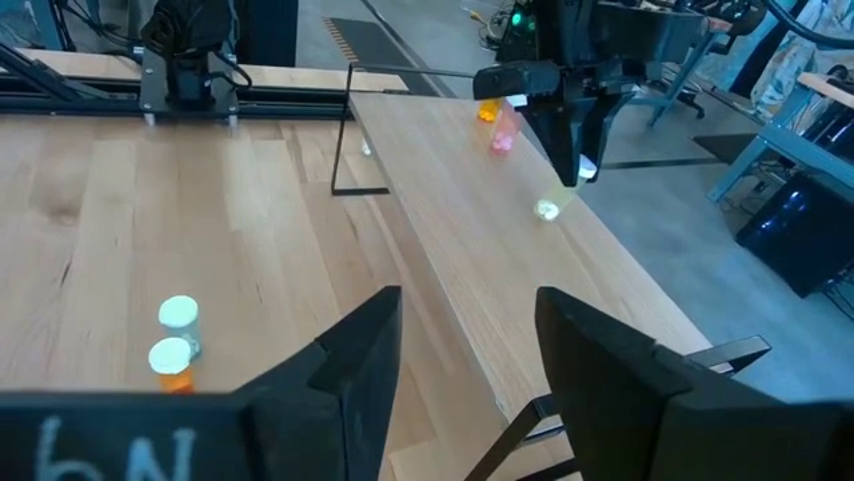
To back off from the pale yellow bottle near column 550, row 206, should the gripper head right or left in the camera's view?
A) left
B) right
A)
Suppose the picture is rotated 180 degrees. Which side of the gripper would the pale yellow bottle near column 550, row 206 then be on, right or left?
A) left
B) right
A)
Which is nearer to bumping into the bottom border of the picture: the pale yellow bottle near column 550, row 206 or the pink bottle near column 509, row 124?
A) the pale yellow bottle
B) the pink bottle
A)
